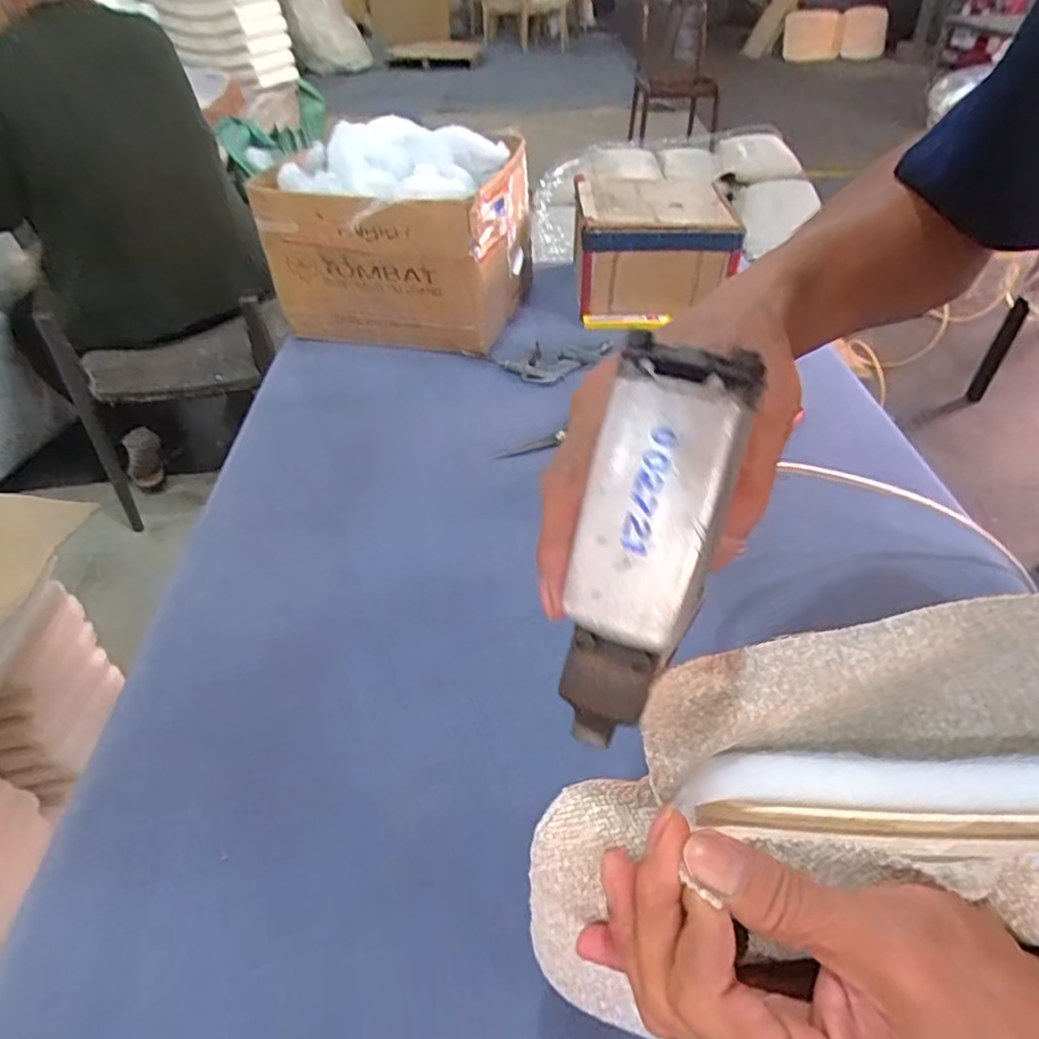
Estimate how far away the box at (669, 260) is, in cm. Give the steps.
Edge pixels: (573, 251), (743, 251)
Actual span ≈ 24.4 cm
Span in the image = 743 - 573 = 170 px
Focal length ≈ 640 px
Depth = focal length · actual span / span in the image = 640 · 24.4 / 170 = 91.9 cm
